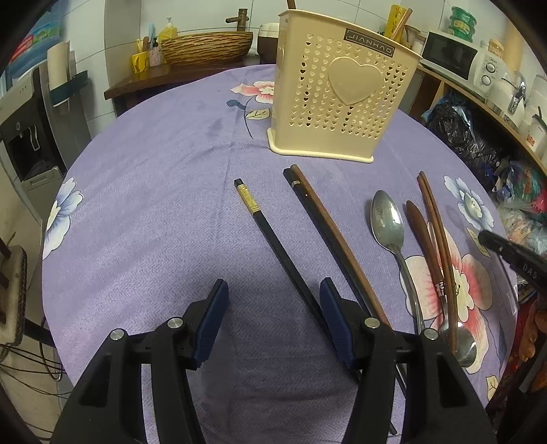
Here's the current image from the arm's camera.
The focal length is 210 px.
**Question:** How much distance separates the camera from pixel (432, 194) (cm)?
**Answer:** 21

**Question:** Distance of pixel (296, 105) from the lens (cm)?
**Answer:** 17

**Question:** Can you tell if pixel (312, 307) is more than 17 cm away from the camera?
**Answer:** No

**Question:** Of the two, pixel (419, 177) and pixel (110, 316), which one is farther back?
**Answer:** pixel (419, 177)

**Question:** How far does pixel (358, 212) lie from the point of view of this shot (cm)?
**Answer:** 18

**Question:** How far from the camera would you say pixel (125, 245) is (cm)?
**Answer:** 13

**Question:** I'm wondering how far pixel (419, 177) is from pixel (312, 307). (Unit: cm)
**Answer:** 24

